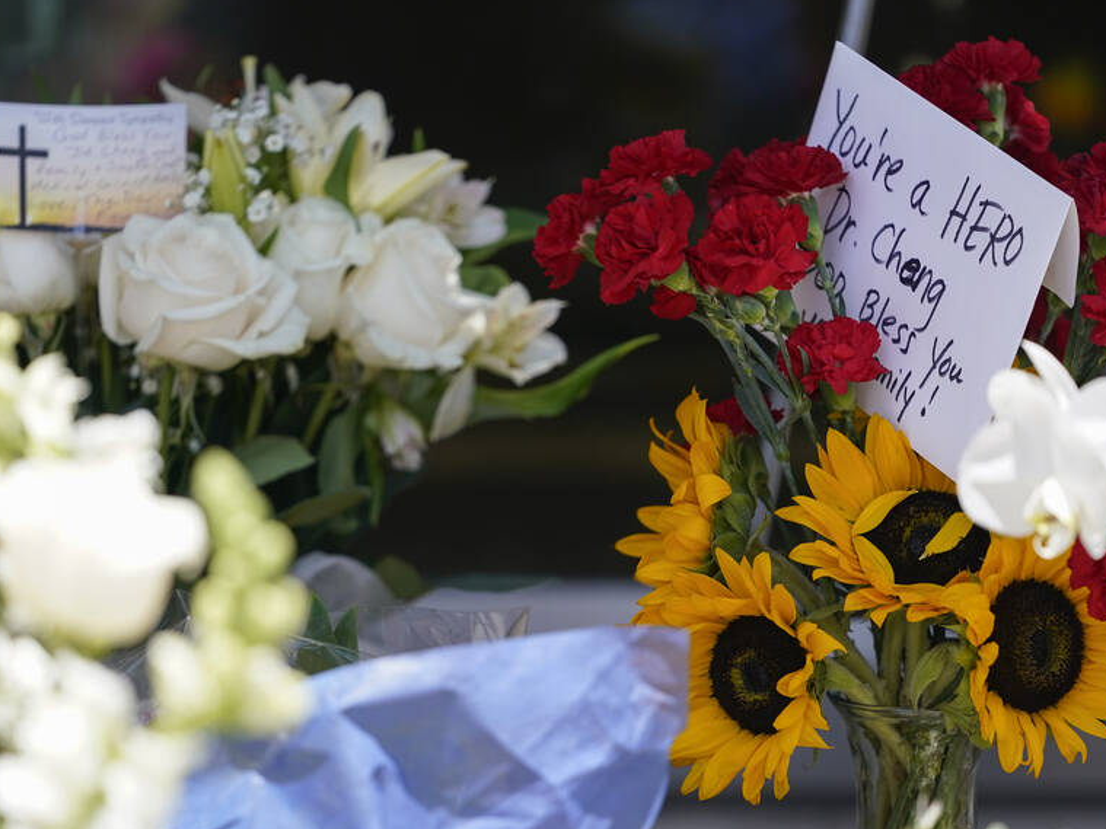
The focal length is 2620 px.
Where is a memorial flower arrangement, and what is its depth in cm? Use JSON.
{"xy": [261, 297], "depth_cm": 147.3}
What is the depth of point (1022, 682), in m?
1.332
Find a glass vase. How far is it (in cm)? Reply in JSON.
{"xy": [901, 797], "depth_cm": 138.8}
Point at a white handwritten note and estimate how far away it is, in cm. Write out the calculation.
Pixel: (930, 251)
Opposite edges: (848, 48), (953, 475)
Size in pixels = √((953 − 848)² + (475 − 48)²) = 440 px
Actual size ≈ 22.4 cm
Distance = focal length × actual size ÷ size in pixels = 2620 × 22.4 ÷ 440 = 133.4 cm
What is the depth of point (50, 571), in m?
0.930
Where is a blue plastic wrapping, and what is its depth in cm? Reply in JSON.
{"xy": [464, 799], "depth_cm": 114.3}
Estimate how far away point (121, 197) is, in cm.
154.7
